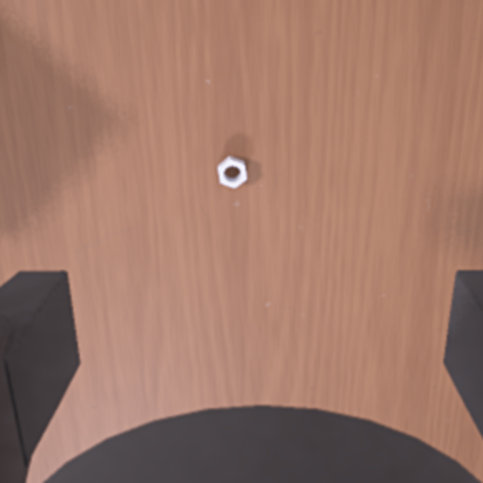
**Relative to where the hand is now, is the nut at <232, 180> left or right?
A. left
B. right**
A.

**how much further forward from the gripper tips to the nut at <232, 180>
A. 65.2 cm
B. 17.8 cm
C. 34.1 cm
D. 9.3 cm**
D.

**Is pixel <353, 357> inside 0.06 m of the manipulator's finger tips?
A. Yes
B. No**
B.

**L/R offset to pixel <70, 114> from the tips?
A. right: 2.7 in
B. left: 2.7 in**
B.

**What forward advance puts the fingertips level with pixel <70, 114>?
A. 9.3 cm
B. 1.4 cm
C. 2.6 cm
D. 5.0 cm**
A.

